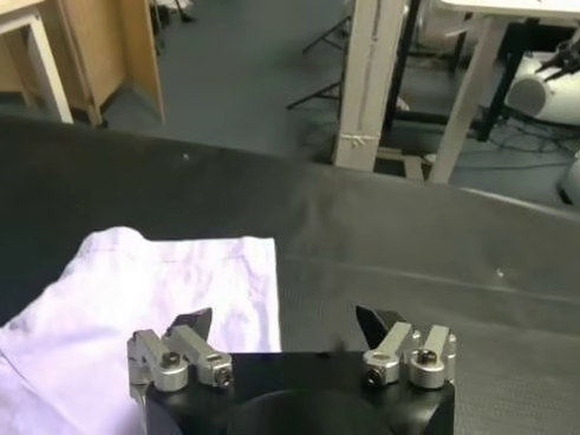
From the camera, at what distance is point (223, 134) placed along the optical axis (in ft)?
6.564

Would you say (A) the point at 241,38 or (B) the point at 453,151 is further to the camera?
(A) the point at 241,38

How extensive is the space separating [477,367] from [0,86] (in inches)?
97.25

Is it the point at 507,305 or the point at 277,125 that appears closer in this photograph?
the point at 507,305

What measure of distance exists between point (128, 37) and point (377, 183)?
2.135 meters

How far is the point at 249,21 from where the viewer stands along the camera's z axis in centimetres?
359.5

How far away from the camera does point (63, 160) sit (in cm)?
36.6

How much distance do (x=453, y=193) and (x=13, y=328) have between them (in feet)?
1.155

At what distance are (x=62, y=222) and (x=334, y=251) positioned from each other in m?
0.220

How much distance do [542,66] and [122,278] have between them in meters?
1.892

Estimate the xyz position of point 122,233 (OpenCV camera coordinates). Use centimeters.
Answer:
(-12.1, 1.1, 27.2)

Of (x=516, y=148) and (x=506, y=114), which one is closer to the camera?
(x=516, y=148)

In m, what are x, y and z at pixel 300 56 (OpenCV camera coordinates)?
(0.074, -1.206, 2.937)

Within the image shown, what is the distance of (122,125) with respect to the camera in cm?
199.4

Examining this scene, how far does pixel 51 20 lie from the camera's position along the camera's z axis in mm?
1613

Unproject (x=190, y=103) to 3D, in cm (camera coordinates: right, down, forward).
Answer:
(-58.6, -66.8, 225.9)

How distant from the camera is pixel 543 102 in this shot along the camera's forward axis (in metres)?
2.165

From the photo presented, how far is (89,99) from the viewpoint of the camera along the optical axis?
6.015 ft

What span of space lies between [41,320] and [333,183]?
0.253m

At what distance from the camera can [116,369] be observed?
0.692 ft

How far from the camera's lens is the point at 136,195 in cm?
33.3

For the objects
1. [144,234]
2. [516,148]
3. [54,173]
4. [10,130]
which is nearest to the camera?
[144,234]

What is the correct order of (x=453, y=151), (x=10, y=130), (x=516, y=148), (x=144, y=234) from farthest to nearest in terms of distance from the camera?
(x=516, y=148) → (x=453, y=151) → (x=10, y=130) → (x=144, y=234)
